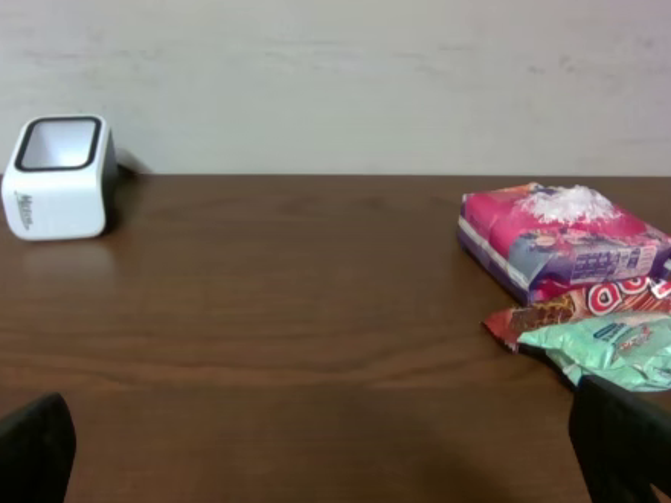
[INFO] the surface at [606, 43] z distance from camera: 22 in
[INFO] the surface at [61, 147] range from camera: 18 in
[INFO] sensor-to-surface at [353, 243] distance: 19 in
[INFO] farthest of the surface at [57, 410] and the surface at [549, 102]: the surface at [549, 102]
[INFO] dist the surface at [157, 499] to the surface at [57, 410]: 8 in
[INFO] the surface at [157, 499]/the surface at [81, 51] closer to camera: the surface at [157, 499]
